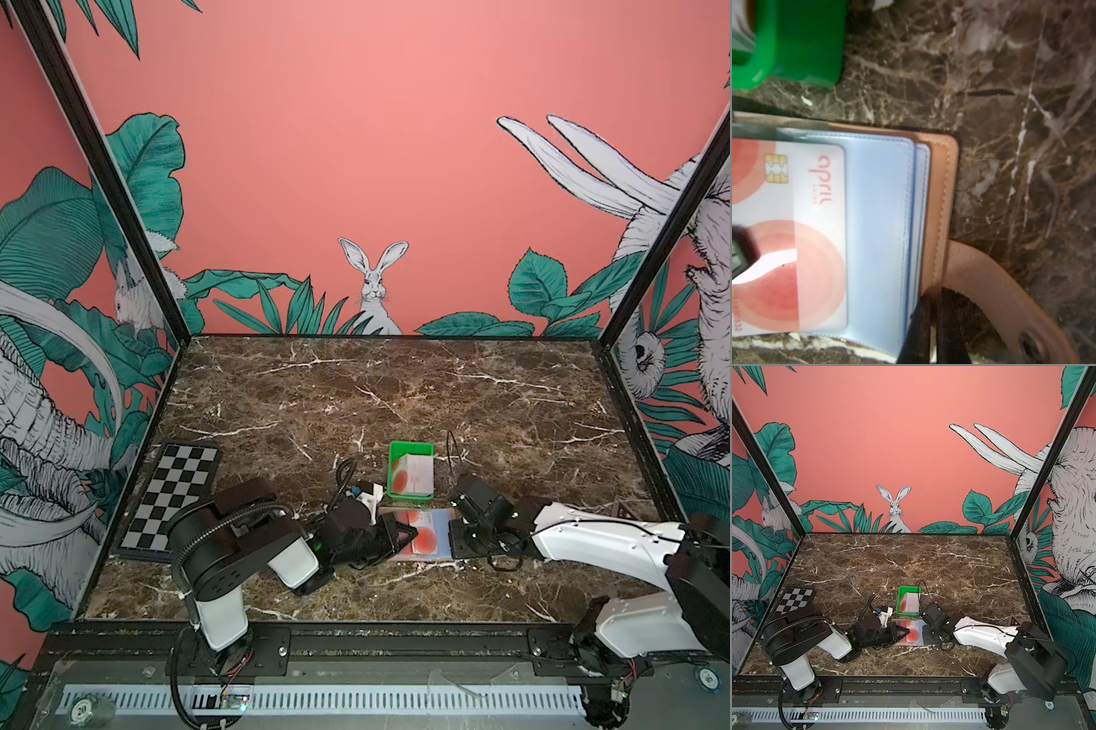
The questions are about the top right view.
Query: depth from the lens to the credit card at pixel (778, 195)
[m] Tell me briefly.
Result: Somewhere near 0.082 m.
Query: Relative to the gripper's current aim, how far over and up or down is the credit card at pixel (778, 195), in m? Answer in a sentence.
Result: Shift it 0.062 m left and 0.049 m up.
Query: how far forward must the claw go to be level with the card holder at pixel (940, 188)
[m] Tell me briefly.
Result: Around 0.011 m to go.
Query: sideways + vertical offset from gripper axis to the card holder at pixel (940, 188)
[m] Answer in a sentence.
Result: Slide 0.003 m right and 0.051 m up.
